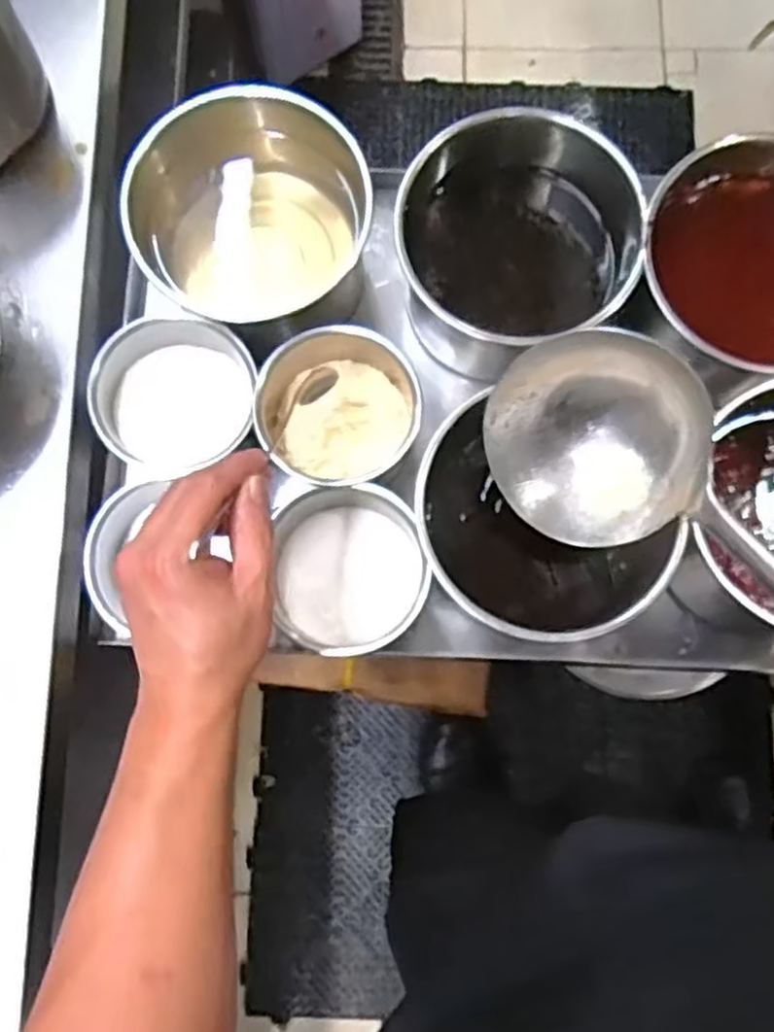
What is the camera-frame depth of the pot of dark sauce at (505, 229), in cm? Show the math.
Opposite edges: (494, 109), (494, 381)
Real size across the line of sight ≈ 21.1 cm
Size in pixels = 381 - 109 = 272 px
Focal length ≈ 760 px
Distance = focal length · real size / size in pixels = 760 · 21.1 / 272 = 59.0 cm
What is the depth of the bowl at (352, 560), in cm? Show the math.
Opposite edges: (352, 486), (351, 657)
Real size across the line of sight ≈ 12.1 cm
Size in pixels = √((352 - 351)² + (657 - 486)²) = 171 px
Distance = focal length · real size / size in pixels = 760 · 12.1 / 171 = 53.8 cm
